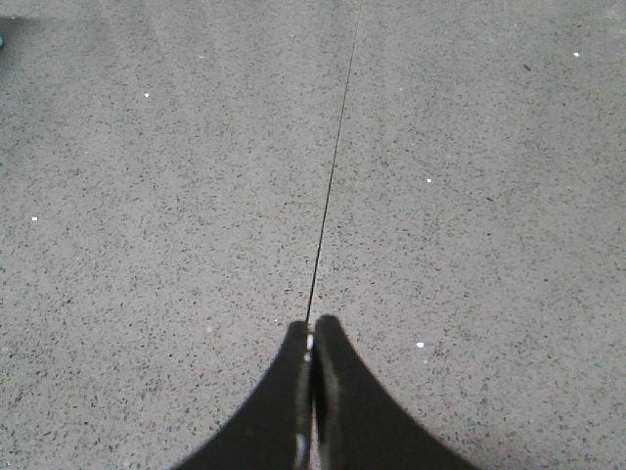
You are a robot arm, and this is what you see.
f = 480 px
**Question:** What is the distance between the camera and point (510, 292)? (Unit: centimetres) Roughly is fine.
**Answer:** 32 centimetres or so.

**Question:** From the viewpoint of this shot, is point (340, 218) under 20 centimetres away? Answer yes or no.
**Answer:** No

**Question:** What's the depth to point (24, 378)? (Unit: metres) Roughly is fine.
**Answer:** I'd estimate 0.30 metres.

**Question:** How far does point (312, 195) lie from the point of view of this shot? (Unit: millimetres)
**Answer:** Looks like 383 millimetres.

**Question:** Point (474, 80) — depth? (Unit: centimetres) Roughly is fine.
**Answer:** Roughly 46 centimetres from the viewpoint.

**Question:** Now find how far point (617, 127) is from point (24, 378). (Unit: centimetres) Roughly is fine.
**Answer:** Straight line: 49 centimetres.

